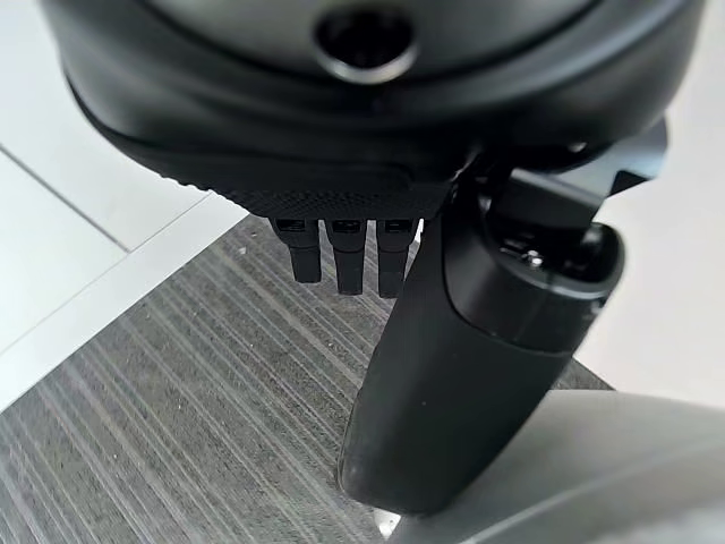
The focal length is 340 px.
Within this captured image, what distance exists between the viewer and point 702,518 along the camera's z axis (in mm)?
77

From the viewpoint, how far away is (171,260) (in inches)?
24.18

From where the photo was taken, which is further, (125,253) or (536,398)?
(125,253)

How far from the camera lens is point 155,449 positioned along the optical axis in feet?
1.667

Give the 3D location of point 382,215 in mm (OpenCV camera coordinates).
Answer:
(1, -16, 79)

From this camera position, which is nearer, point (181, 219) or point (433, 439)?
point (433, 439)

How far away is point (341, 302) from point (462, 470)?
0.502m

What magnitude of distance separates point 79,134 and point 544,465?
546 millimetres

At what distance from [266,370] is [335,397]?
0.120 metres

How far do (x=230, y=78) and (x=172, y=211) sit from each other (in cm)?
60.5

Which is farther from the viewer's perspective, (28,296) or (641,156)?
(28,296)

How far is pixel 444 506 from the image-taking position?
10.8 cm

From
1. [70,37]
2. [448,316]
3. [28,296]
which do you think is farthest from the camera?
[28,296]

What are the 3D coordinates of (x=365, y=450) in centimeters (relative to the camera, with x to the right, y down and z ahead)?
(-0.4, 4.9, 10.2)

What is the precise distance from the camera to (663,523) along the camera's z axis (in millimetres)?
79

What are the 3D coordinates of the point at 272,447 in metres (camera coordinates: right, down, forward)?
(-0.156, 0.236, 0.504)

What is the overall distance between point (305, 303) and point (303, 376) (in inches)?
4.84

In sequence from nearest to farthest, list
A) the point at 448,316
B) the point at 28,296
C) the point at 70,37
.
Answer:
the point at 70,37 → the point at 448,316 → the point at 28,296

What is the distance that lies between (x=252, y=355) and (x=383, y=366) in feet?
1.696

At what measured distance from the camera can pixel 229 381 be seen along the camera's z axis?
0.541 m

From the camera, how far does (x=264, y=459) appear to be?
0.499 meters

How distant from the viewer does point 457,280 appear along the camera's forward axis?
65mm

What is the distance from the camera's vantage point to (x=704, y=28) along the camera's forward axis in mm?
212
